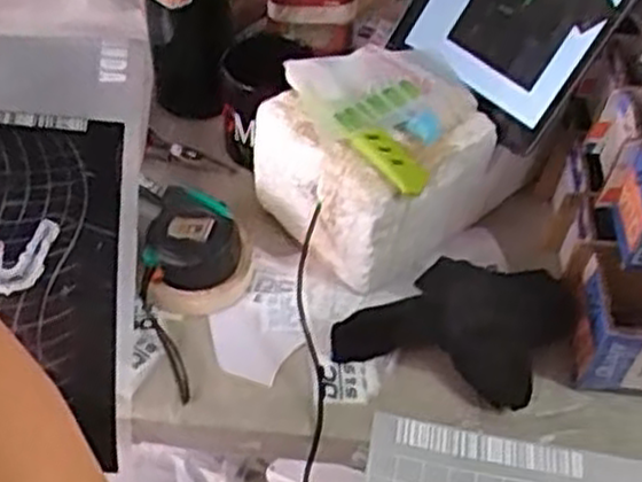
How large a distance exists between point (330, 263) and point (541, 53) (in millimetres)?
231

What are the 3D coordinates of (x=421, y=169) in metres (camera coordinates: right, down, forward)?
(0.077, -0.055, 0.681)

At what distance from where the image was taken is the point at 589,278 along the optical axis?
26.63 inches

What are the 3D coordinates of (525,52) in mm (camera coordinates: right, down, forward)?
(157, -145, 687)

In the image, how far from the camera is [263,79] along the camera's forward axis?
2.406 ft

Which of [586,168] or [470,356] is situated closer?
[470,356]

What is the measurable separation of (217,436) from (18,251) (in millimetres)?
201

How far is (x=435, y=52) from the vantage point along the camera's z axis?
73.4 centimetres

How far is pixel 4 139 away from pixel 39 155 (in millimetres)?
33

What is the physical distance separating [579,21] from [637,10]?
52 mm

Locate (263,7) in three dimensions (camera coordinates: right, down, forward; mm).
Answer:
(-57, -228, 868)

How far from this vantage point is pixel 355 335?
2.233ft

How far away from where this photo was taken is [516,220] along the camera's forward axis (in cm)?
78.0

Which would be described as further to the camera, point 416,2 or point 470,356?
point 416,2

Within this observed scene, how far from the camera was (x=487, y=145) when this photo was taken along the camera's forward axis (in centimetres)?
70.2

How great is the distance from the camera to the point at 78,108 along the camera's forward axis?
743mm

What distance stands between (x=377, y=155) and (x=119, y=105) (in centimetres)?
23.4

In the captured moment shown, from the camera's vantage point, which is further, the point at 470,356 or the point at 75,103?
the point at 75,103

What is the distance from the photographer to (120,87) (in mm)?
777

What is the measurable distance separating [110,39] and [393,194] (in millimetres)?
358

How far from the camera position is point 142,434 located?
2.114ft
